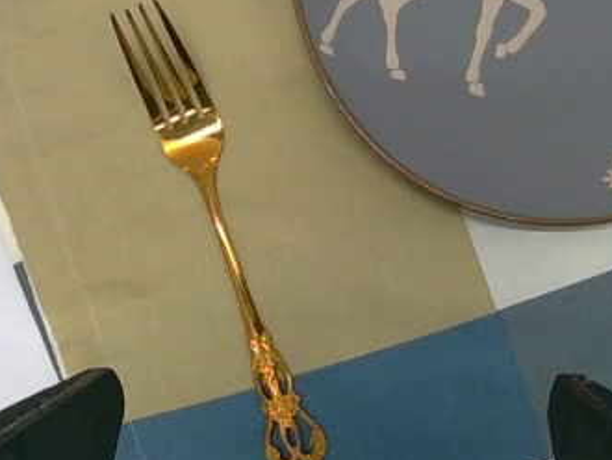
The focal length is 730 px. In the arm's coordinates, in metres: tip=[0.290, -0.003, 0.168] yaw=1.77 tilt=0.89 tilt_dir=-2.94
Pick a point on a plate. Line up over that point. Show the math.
Plate: pixel (564, 32)
Spot straight below the gripper: (352, 347)
Error right in the image ≈ 0.086 m
Error up in the image ≈ 0.127 m
Image right, in the arm's axes = (cos(yaw), sin(yaw)) = (cos(1.77), sin(1.77)) = (-0.198, 0.980)
Image up, in the arm's axes = (-sin(yaw), cos(yaw)) = (-0.980, -0.198)
Move = error right · image right + error up · image up = 0.086 · (-0.198, 0.980) + 0.127 · (-0.980, -0.198) = (-0.141, 0.059) m
Goal = tip + move = (0.290, -0.003) + (-0.141, 0.059) = (0.149, 0.056) m
Distance to move = √((-0.141)² + 0.059²) = 0.153 m
Already lined up (within 0.02 m)? 0.153 ≥ 0.02, so no
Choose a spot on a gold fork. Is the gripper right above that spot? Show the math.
Gold fork: pixel (186, 119)
Spot straight below the gripper: (352, 347)
Error right in the image ≈ -0.068 m
Error up in the image ≈ 0.093 m
Image right, in the arm's axes = (cos(yaw), sin(yaw)) = (cos(1.77), sin(1.77)) = (-0.198, 0.980)
Image up, in the arm's axes = (-sin(yaw), cos(yaw)) = (-0.980, -0.198)
Move = error right · image right + error up · image up = -0.068 · (-0.198, 0.980) + 0.093 · (-0.980, -0.198) = (-0.078, -0.085) m
Goal = tip + move = (0.290, -0.003) + (-0.078, -0.085) = (0.212, -0.088) m
Distance to move = √((-0.078)² + (-0.085)²) = 0.115 m
Lined up (within 0.02 m)? 0.115 ≥ 0.02, so no
